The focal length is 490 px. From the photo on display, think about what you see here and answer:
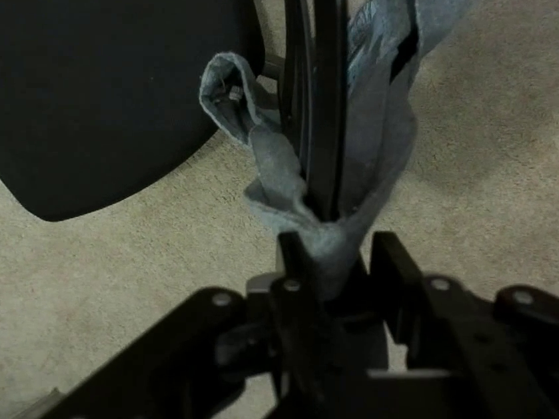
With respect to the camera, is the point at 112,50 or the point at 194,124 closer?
the point at 112,50

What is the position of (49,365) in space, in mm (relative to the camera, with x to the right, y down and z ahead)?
(-767, 521, 1578)

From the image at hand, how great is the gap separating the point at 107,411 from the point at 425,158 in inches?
41.84

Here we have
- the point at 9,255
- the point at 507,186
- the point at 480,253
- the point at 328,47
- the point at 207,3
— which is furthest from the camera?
the point at 9,255

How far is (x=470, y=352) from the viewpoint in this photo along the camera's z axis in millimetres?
95

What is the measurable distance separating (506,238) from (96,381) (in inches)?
46.18

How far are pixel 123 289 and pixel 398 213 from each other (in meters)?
0.79

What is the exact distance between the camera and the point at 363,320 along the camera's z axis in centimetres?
15.2

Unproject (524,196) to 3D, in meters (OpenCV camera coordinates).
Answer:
(0.521, -0.028, 1.076)

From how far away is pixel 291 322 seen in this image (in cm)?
10.4

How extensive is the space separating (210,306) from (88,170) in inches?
23.13

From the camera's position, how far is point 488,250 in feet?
3.77

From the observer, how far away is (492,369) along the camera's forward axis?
0.09 m

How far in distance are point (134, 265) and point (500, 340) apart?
4.335ft

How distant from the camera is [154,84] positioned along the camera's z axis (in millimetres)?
574

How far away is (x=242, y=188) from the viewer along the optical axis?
116.6 centimetres

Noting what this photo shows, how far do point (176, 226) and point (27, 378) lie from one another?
2.919 ft

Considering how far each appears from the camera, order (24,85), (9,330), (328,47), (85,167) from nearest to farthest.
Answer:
(328,47)
(24,85)
(85,167)
(9,330)

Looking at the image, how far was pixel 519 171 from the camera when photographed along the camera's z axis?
105.3 centimetres

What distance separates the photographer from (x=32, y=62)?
0.57m

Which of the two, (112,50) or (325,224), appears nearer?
(325,224)

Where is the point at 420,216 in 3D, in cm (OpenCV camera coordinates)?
(32.3, 1.6, 114.2)

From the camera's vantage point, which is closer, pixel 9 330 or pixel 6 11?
pixel 6 11
